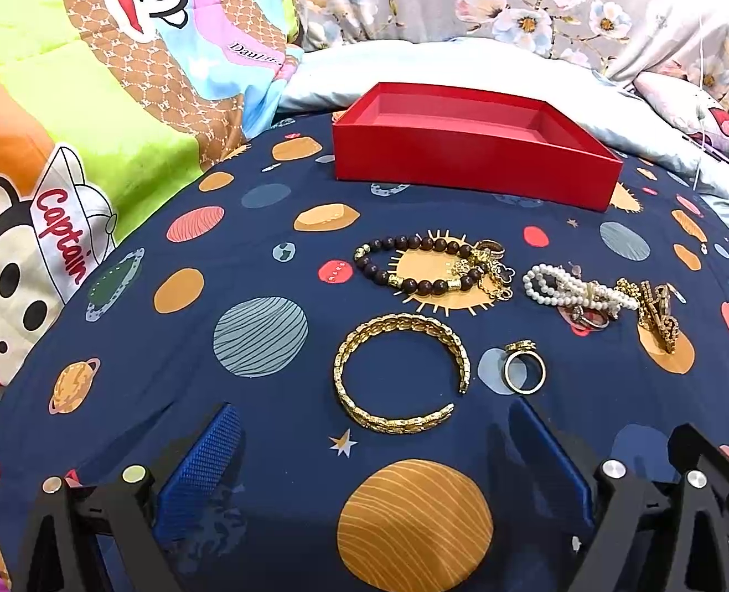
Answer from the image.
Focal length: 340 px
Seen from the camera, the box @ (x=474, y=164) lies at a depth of 9in.
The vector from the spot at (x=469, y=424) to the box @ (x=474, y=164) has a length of 8in.
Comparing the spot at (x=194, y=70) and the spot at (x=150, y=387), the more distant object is the spot at (x=194, y=70).
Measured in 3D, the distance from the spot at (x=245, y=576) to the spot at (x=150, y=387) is 4in.
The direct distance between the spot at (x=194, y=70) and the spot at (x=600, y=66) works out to 51in.
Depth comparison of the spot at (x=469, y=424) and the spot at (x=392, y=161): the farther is the spot at (x=392, y=161).
